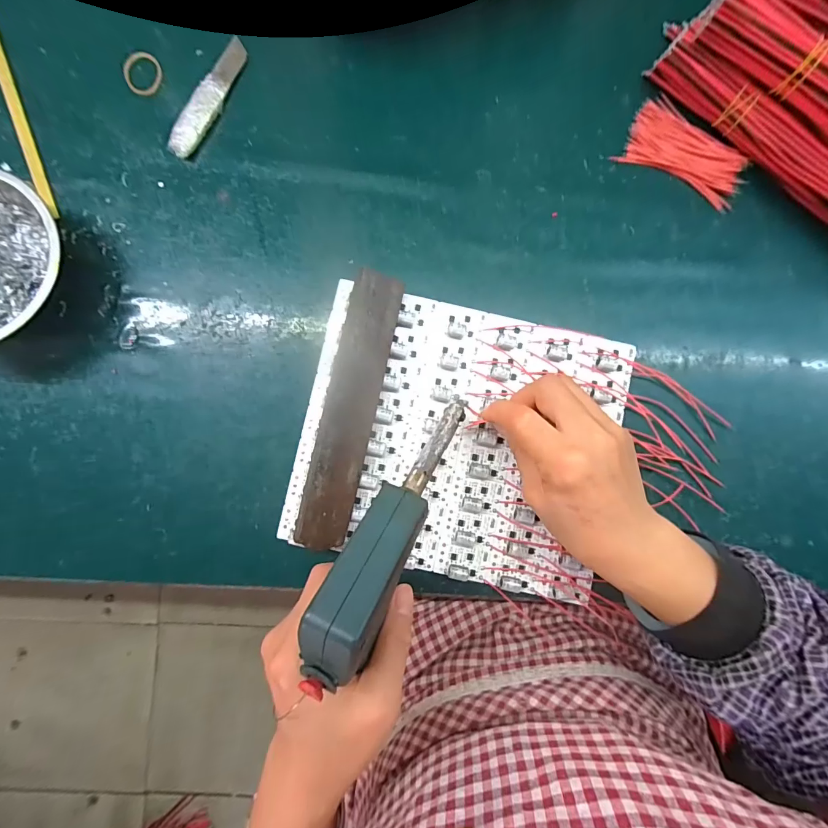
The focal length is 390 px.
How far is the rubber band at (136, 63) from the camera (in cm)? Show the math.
Edge pixels: (142, 51), (142, 97)
Real size ≈ 3.6 cm
Apparent size = 97 − 51 = 46 px
Distance = focal length × real size / apparent size = 390 × 3.6 / 46 = 30.5 cm
